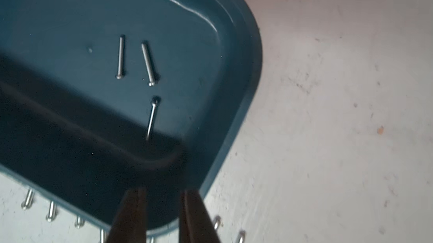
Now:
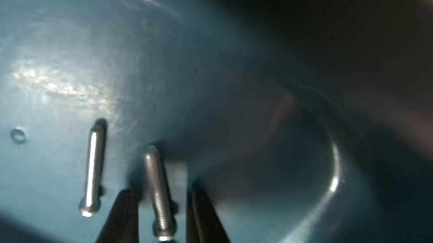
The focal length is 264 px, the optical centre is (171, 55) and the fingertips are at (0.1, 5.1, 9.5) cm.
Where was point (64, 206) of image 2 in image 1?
[109, 83]
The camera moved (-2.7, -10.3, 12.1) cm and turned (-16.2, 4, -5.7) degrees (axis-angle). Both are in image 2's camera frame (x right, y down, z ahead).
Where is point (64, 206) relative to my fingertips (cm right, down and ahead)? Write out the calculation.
Match in image 1: (109, 83)
Lens distortion: small
Corrected for the turn = (109, 83) rotated by (16.2, -4, 5.7) degrees = (89, 0)
Disparity in y = 0 - 206 = -206 px
Pixels from centre = 0 - 55 = -55 px
Depth = (focal length · move down - pixels from centre · move ahead) / disparity = (264 · (-10.3) - (-55) · 12.1) / (-206) = (-2719.2 - (-665.5)) / (-206) = -2053.7 / (-206) = 10.0 cm
Right of the camera ≈ -4.0 cm
Down from the camera ≈ 5.3 cm
From the fingertips = (right, down, depth) - fingertips = (-4.0, 5.3, 10.0) - (0.1, 5.1, 9.5) = (-4.1, 0.2, 0.5) cm
Between the fingers? maybe
